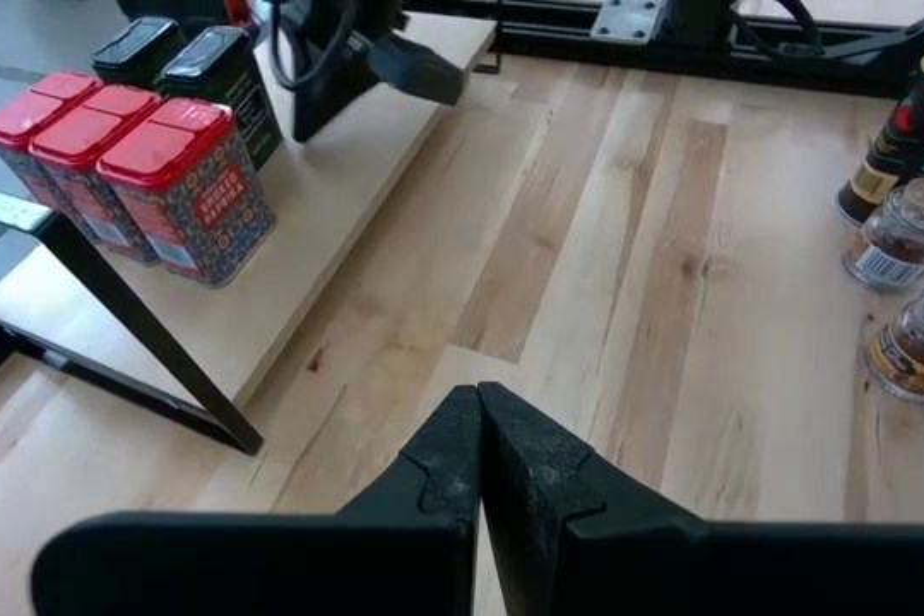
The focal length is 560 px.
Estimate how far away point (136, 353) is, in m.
0.302
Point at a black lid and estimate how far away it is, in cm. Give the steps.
Pixel: (219, 41)
Endpoints: (160, 78), (241, 31)
Size in pixels = sqrt((241 - 160)^2 + (78 - 31)^2) = 94 px
Physical size ≈ 5.7 cm
Depth = focal length * physical size / size in pixels = 560 * 5.7 / 94 = 34.0 cm
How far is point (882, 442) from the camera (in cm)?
27.4
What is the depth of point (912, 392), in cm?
28.1
